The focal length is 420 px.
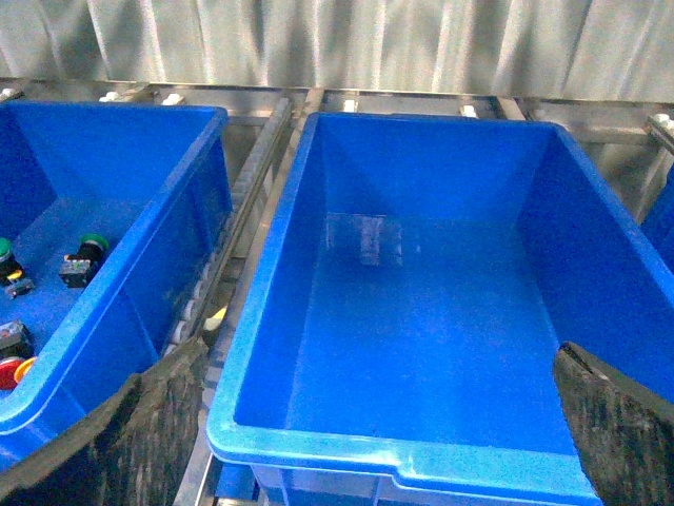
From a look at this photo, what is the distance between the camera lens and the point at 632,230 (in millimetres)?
407

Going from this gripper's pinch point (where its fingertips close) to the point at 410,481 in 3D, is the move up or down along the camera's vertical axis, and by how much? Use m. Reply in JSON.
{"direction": "down", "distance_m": 0.098}

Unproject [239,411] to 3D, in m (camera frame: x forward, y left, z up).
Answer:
(0.268, 0.062, -0.098)

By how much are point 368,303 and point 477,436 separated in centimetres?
21.3

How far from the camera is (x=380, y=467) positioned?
0.23 m

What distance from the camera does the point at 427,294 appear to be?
0.58m

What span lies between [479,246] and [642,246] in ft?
0.92

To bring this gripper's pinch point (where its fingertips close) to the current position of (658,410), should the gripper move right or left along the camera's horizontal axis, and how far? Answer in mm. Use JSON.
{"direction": "right", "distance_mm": 50}

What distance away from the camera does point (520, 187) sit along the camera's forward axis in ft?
2.17

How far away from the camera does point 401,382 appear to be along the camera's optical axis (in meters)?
0.47

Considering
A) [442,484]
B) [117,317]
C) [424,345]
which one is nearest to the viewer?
[442,484]

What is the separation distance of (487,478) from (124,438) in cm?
20.8

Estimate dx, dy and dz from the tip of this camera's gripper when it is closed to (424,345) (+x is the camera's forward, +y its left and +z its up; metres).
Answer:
(0.414, -0.099, -0.084)

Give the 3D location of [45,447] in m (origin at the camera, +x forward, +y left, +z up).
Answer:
(0.069, 0.048, -0.031)

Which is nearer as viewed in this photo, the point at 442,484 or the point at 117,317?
the point at 442,484

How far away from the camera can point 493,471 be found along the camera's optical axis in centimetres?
22.2

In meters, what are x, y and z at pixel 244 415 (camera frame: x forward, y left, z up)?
(0.281, 0.062, -0.105)

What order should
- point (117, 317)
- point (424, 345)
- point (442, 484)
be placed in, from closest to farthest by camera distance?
1. point (442, 484)
2. point (117, 317)
3. point (424, 345)

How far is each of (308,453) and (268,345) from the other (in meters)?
0.12

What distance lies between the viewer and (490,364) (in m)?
0.49

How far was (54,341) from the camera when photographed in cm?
30.3

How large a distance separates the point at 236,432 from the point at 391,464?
9.2cm

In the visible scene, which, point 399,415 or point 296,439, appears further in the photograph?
point 399,415

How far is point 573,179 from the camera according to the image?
1.720ft

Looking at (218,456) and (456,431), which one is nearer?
(218,456)

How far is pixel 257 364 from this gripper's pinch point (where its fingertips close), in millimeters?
230

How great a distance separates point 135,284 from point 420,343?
32.7cm
